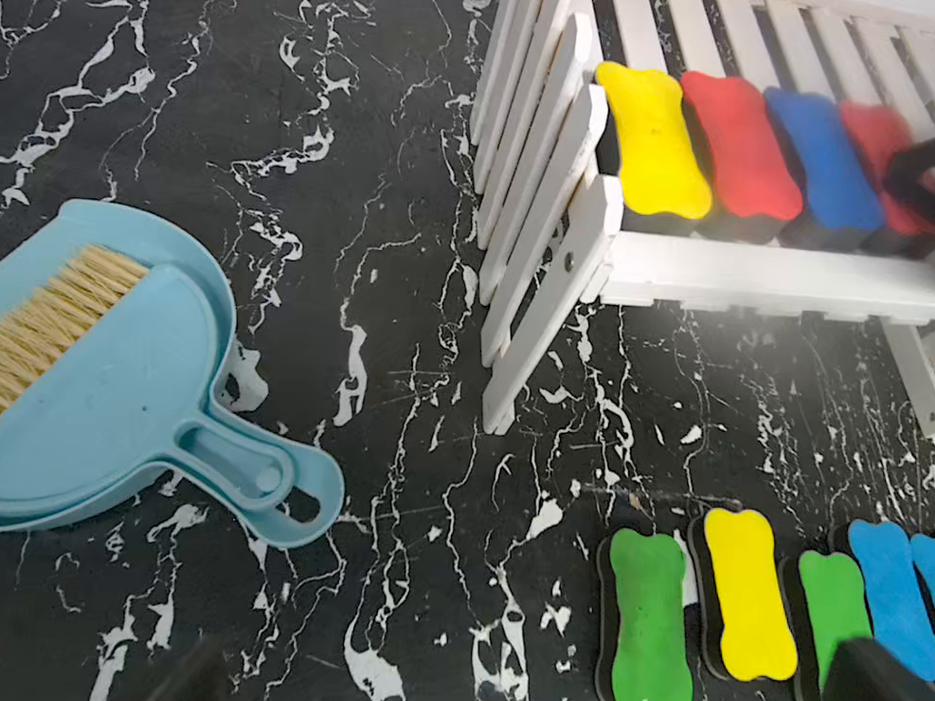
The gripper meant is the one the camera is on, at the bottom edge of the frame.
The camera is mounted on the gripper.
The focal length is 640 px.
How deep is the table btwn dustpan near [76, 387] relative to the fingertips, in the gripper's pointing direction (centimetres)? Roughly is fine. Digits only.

17

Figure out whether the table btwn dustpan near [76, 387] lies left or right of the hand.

left

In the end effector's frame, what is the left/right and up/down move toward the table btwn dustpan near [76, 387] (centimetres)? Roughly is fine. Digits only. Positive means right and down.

-19, 6

